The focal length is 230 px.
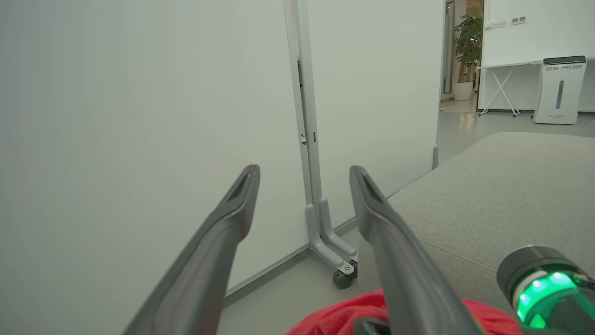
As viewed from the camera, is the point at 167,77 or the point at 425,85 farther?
the point at 425,85

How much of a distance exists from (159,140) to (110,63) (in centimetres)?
17.9

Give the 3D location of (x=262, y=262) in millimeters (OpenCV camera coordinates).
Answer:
(-116, 340, 762)

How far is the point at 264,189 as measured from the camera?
0.718 meters

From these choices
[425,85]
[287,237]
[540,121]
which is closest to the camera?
[287,237]

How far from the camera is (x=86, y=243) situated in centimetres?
47.2

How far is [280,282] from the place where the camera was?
0.799m

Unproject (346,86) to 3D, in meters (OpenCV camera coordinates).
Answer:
(0.181, -0.277, 0.847)

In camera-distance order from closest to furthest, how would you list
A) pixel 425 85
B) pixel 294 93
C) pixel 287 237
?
pixel 294 93 → pixel 287 237 → pixel 425 85

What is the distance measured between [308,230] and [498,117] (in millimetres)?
3654

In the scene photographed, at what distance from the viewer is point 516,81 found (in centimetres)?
293.2

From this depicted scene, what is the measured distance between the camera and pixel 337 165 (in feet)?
2.928

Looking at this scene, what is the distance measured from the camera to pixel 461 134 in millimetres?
2602

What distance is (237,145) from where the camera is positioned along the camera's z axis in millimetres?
642

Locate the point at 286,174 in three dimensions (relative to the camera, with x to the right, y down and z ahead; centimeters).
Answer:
(-3.6, 4.5, 75.9)

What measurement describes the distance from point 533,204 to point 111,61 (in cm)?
92.7

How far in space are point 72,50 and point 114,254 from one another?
0.438m

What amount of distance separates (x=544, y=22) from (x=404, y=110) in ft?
10.562

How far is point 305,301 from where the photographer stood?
717 mm

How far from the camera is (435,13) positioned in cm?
109.9

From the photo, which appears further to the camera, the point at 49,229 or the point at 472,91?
the point at 472,91

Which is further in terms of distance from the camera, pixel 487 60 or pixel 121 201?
pixel 487 60

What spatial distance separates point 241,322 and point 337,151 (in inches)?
25.49
